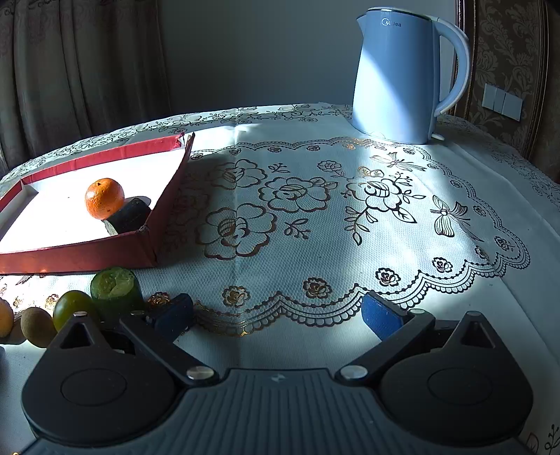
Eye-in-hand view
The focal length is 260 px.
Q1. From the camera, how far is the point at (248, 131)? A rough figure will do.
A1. 39 cm

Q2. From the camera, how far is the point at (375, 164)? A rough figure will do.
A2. 31 cm

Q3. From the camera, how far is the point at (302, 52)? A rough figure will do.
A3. 93 cm

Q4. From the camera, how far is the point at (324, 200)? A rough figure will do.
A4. 24 cm

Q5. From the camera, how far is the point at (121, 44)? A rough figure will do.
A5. 74 cm

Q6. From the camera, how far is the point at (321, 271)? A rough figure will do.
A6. 18 cm

